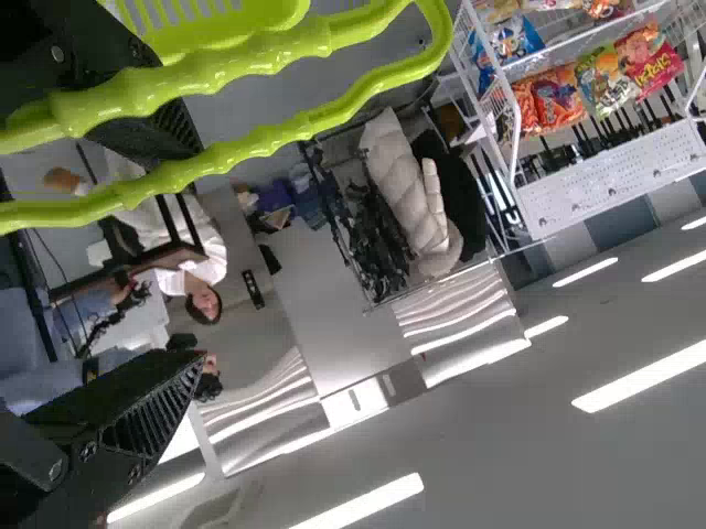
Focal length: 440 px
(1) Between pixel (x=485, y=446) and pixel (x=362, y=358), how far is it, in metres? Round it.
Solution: 2.10 m
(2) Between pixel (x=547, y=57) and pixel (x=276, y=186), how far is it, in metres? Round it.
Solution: 3.21 m
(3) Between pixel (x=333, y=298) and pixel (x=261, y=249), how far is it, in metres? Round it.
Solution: 1.01 m
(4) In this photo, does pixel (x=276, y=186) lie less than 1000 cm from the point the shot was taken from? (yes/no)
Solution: yes
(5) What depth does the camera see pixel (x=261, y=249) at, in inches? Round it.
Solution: 199 in
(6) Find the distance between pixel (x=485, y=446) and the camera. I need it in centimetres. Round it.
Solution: 292 cm
